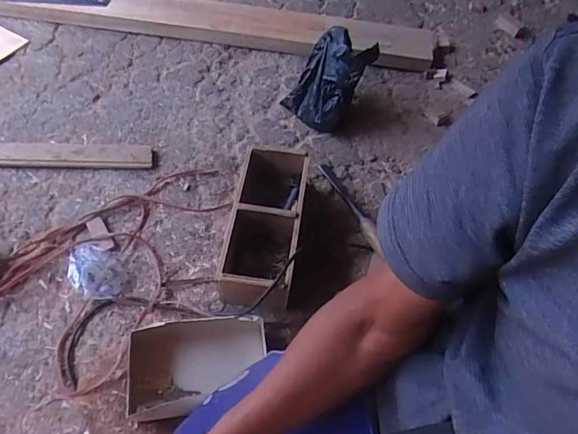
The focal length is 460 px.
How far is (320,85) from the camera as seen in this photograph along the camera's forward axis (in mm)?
1018

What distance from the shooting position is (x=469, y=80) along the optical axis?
1193 millimetres

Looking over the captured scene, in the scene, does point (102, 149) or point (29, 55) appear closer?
point (102, 149)

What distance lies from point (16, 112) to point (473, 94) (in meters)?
1.100

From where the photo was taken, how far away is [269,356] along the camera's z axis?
0.648m

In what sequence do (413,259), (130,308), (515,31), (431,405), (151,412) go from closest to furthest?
1. (413,259)
2. (431,405)
3. (151,412)
4. (130,308)
5. (515,31)

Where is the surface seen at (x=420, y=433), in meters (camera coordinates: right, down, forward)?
(0.118, 0.194, 0.409)

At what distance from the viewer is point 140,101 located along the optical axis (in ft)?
3.530

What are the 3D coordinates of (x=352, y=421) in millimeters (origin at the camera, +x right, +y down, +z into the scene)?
(72, 230, 512)

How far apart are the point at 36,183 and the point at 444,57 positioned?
3.475ft

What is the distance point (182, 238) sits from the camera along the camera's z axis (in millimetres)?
897

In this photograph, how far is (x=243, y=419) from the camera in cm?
46.7

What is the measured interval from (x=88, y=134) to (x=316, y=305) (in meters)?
0.630

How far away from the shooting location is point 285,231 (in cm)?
85.2

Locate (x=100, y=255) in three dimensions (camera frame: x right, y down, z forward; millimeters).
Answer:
(-343, 71, 829)

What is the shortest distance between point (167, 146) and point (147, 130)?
2.67 inches

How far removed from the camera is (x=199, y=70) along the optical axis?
3.729 feet

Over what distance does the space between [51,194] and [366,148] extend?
0.691 metres

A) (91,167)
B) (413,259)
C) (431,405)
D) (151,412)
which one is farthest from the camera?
(91,167)

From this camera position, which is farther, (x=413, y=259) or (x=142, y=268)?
(x=142, y=268)

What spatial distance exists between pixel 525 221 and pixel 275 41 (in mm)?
1070

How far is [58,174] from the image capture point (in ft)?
3.130
